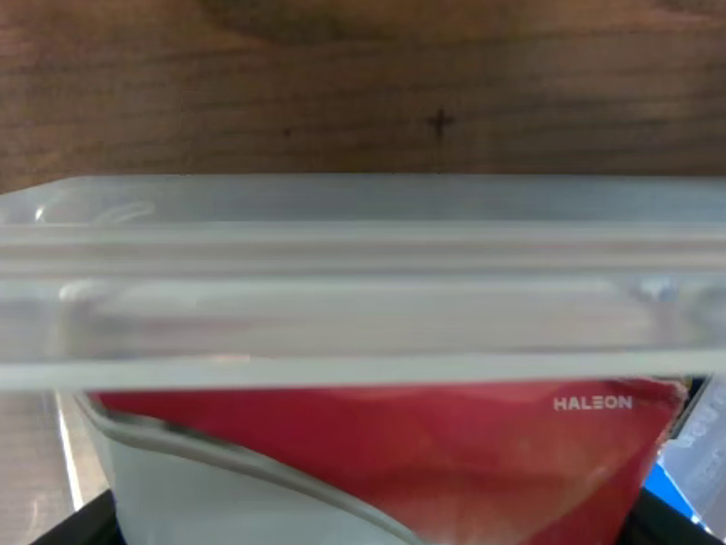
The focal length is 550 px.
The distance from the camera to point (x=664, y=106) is 123 mm.
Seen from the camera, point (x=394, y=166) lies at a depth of 123 mm.
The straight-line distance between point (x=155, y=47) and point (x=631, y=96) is 103 mm.
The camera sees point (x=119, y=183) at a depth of 119 mm.
